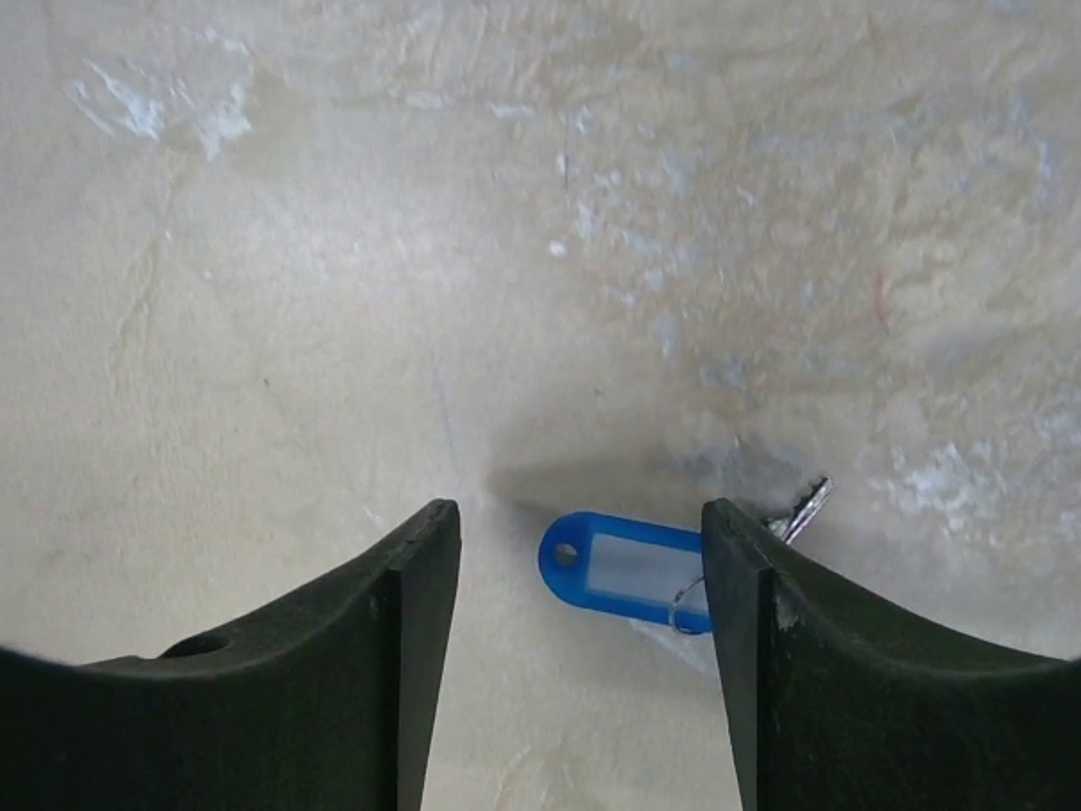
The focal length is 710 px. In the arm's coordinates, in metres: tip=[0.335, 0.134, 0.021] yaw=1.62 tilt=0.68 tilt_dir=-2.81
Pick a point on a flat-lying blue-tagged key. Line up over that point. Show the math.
Flat-lying blue-tagged key: at (627, 566)
Where the gripper would land: (588, 499)
Offset right in the image: about 0.009 m
Offset up in the image: about -0.015 m
Image right, in the arm's axes = (cos(yaw), sin(yaw)) = (cos(1.62), sin(1.62)) = (-0.049, 0.999)
Image up, in the arm's axes = (-sin(yaw), cos(yaw)) = (-0.999, -0.049)
Move = offset right * image right + offset up * image up = 0.009 * (-0.049, 0.999) + (-0.015) * (-0.999, -0.049) = (0.015, 0.010) m
New position = tip + move = (0.335, 0.134) + (0.015, 0.010) = (0.350, 0.144) m
Length of the move = sqrt(0.015^2 + 0.010^2) = 0.018 m
Lined up before the move (within 0.02 m)? 0.018 < 0.02, so yes
